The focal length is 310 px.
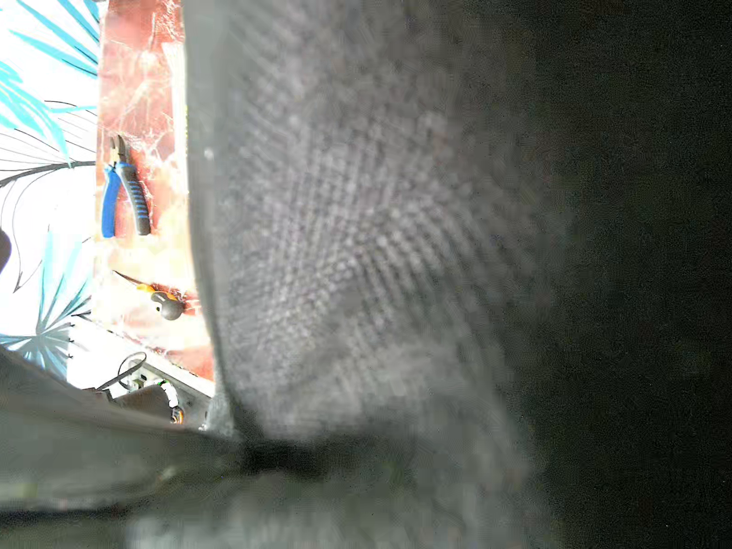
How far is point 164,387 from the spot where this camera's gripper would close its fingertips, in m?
0.472

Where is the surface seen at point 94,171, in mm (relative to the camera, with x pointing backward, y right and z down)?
(-587, -519, -183)

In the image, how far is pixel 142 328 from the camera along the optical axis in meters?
0.498

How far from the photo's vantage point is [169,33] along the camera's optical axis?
429mm

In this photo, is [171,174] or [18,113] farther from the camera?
[18,113]

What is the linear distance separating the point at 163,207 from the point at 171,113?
125mm

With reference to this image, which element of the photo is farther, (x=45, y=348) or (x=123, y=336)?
(x=45, y=348)

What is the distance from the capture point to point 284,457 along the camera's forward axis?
2.51 inches

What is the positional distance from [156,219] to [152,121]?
0.443 ft

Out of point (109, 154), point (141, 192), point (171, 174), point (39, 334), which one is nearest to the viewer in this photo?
point (171, 174)

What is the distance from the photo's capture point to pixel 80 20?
1.739 feet

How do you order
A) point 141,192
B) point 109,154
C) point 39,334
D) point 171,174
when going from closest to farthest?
point 171,174 < point 141,192 < point 109,154 < point 39,334

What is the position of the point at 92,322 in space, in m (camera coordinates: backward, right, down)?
(-0.571, -0.506, 0.082)

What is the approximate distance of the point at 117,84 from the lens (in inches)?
19.30

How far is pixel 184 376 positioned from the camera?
1.501 feet

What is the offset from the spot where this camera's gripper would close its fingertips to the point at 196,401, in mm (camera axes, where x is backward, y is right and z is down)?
(-345, -241, 119)

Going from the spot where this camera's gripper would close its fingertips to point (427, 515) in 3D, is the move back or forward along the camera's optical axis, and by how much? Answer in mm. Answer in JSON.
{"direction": "back", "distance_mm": 47}

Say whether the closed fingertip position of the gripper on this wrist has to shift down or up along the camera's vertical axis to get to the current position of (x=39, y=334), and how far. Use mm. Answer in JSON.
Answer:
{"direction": "down", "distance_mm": 52}

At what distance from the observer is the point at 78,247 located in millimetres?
589

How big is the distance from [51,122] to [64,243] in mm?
196

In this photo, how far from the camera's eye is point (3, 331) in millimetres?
524

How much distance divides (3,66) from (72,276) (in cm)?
32.5

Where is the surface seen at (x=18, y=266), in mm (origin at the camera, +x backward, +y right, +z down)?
(-523, -590, -14)

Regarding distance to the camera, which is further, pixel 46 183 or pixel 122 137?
pixel 46 183

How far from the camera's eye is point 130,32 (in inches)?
18.38

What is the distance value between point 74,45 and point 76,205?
0.844 ft

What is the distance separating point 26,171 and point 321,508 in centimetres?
74.5
